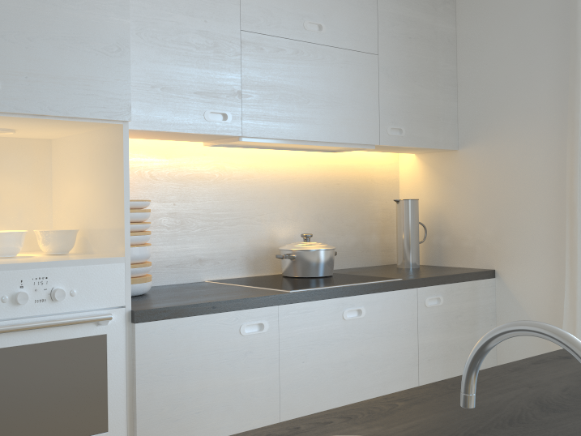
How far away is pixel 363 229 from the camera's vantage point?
3.82m

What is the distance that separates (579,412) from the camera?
1124 mm

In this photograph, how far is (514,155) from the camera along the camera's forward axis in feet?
11.4

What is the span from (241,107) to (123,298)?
94 cm

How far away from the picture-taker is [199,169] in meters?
3.13

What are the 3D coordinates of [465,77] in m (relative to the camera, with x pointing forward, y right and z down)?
(3.68, 0.88, -0.71)

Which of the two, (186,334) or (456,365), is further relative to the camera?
(456,365)

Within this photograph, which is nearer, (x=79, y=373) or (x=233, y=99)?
(x=79, y=373)

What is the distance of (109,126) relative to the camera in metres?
2.28

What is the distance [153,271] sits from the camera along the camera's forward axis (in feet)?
9.75

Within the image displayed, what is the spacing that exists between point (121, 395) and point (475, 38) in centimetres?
248

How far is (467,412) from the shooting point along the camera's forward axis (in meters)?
1.12

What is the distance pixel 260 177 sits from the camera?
3355mm

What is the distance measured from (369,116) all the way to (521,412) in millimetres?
2290

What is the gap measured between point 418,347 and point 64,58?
76.7 inches

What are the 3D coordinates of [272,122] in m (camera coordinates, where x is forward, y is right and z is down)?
(2.89, -0.07, -0.39)

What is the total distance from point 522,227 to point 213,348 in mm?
1743

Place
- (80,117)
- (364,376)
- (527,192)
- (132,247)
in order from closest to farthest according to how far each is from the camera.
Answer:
1. (80,117)
2. (132,247)
3. (364,376)
4. (527,192)

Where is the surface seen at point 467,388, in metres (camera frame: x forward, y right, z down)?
(0.69, 0.17, 0.16)

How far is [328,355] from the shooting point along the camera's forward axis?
9.26ft

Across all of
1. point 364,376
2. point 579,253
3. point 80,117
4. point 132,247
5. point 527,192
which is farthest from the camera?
point 527,192

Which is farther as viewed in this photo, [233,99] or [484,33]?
[484,33]

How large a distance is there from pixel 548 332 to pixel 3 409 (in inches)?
69.7
